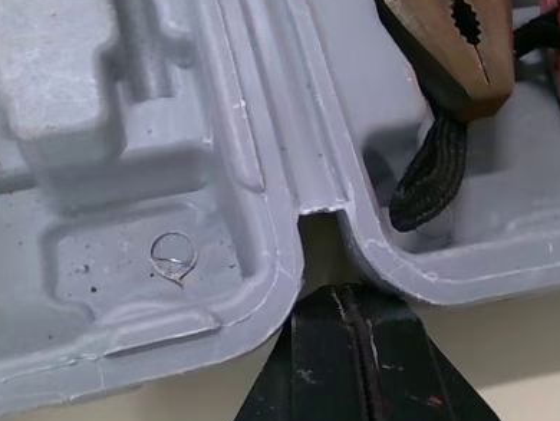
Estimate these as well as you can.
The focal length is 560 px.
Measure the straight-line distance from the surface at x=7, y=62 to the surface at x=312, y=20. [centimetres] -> 5.2 cm
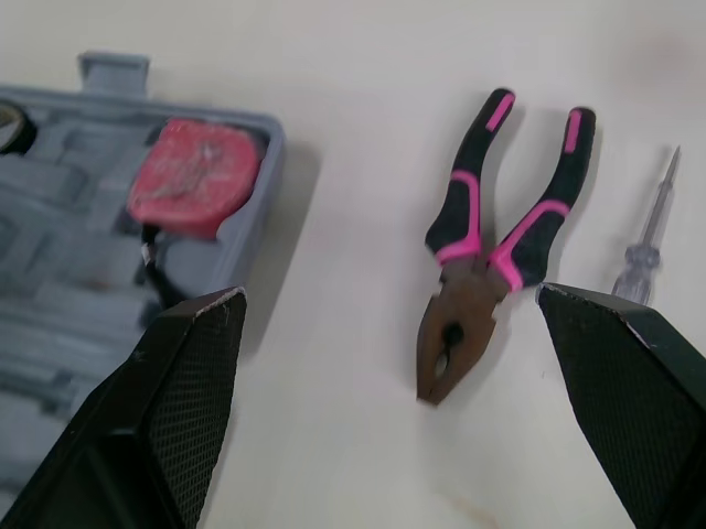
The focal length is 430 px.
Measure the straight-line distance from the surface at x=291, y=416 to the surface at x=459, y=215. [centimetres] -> 10.5 cm
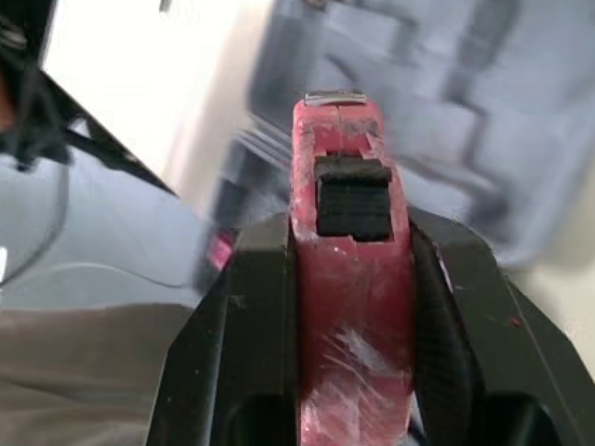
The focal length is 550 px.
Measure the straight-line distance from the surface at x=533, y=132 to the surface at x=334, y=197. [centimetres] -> 15.4 cm
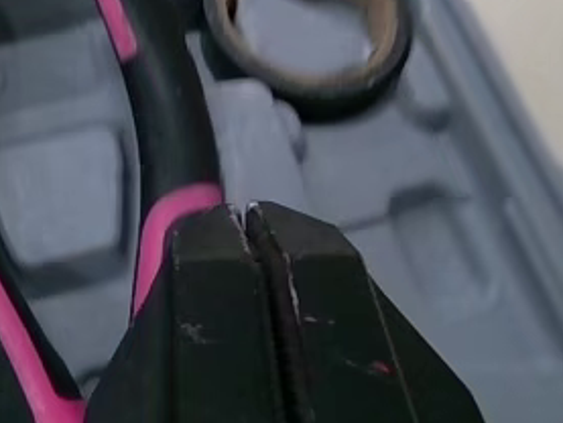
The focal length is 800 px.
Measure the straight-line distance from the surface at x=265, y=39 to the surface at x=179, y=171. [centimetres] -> 4.6 cm
